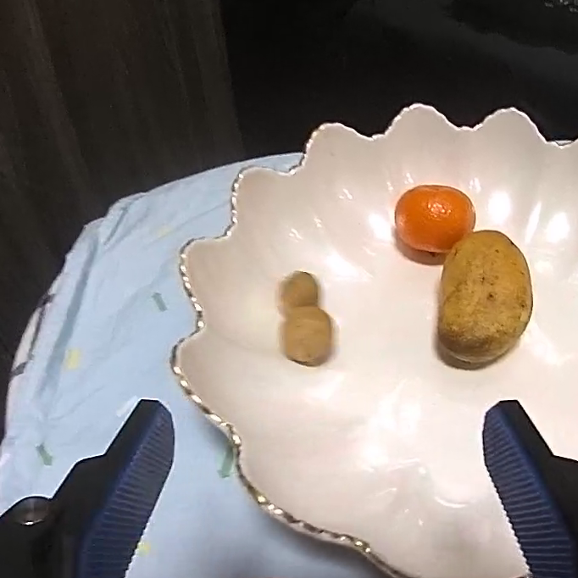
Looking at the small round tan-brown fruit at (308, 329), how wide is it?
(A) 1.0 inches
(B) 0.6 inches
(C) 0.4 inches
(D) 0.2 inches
(A)
